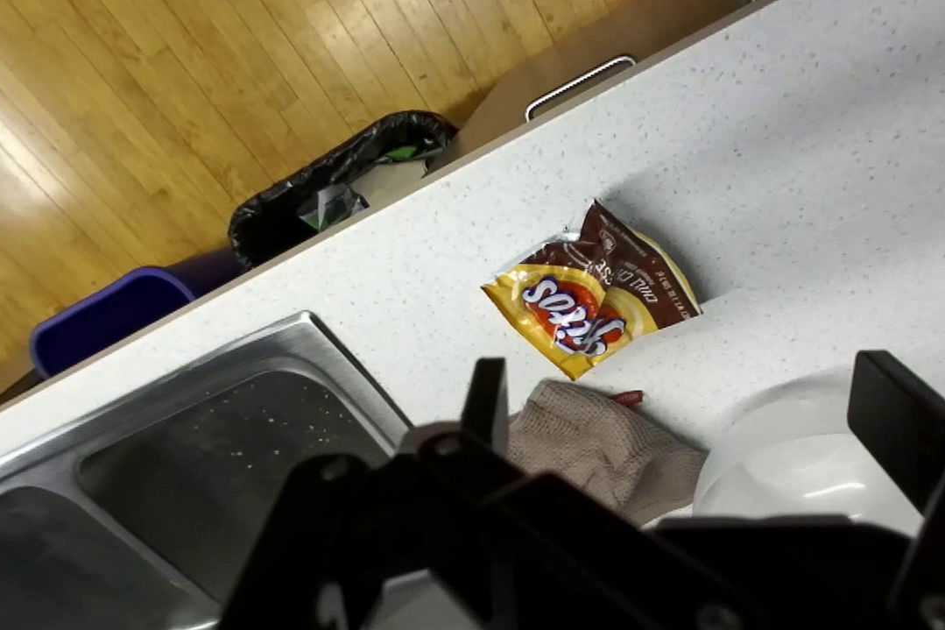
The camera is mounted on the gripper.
(1) the packet near (594, 291) how wide
Solution: 0.116 m
